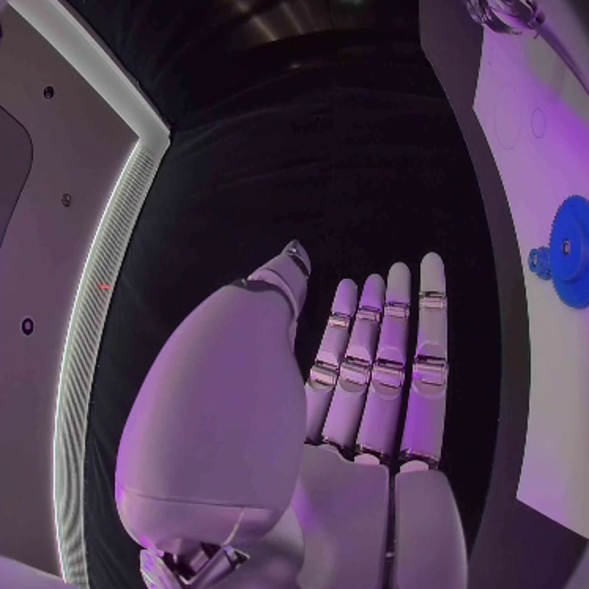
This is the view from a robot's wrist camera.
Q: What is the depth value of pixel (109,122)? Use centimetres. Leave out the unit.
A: 91.1
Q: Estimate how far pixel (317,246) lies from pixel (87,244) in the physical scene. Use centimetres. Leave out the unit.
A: 127.4
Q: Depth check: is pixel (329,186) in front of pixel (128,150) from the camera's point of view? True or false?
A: true
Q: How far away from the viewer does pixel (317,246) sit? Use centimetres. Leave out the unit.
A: 67.1
